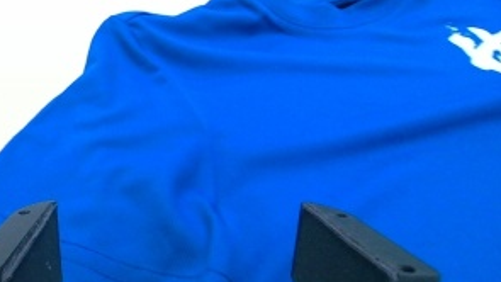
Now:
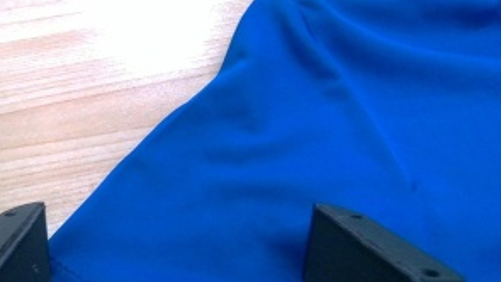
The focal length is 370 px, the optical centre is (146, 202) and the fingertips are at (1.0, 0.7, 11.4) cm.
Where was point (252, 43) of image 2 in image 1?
[104, 54]
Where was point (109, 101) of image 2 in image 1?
[1, 102]
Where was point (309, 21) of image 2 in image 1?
[138, 36]
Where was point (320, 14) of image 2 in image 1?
[144, 31]
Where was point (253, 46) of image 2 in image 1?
[105, 57]
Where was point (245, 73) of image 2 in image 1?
[100, 75]
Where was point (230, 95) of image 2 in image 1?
[90, 90]
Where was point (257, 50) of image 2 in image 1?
[106, 58]
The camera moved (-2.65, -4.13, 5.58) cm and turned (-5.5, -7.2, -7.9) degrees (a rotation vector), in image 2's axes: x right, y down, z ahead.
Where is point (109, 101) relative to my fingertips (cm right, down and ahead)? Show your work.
Match in image 1: (1, 102)
Lens distortion: small
Without the rotation = (1, 102) rotated by (5.5, 7.2, 7.9) degrees = (66, 51)
Shift in y = 51 - 101 = -50 px
Pixels from centre = 51 - 202 = -151 px
Depth = (focal length · move down - pixels from centre · move ahead) / shift = (370 · (-4.13) - (-151) · 5.58) / (-50) = (-1528.1 - (-842.58)) / (-50) = -685.52 / (-50) = 13.7 cm
Right of the camera = (x - centre x) · depth / focal length = (109 - 146) · 13.7 / 370 = -1.4 cm
Down from the camera = (y - centre y) · depth / focal length = (101 - 202) · 13.7 / 370 = -3.7 cm
Offset = (right, down, depth) - fingertips = (-1.4, -3.7, 13.7) - (1.0, 0.7, 11.4) = (-2.4, -4.4, 2.3) cm
Is that point where the fingertips would close? no
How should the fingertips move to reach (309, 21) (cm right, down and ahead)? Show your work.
Match in image 1: (138, 36)
Lens distortion: small
Without the rotation = (138, 36) rotated by (5.5, 7.2, 7.9) degrees = (212, -7)
Shift in x = 212 - 309 = -97 px
Pixels from centre = 212 - 146 = 66 px
Depth = (focal length · move right - pixels from centre · move ahead) / shift = (370 · (-2.65) - 66 · 5.58) / (-97) = (-980.5 - 368.28) / (-97) = -1348.78 / (-97) = 13.9 cm
Right of the camera = (x - centre x) · depth / focal length = (309 - 146) · 13.9 / 370 = 6.1 cm
Down from the camera = (y - centre y) · depth / focal length = (21 - 202) · 13.9 / 370 = -6.8 cm
Offset = (right, down, depth) - fingertips = (6.1, -6.8, 13.9) - (1.0, 0.7, 11.4) = (5.1, -7.5, 2.5) cm
Is that point where the fingertips would close? no
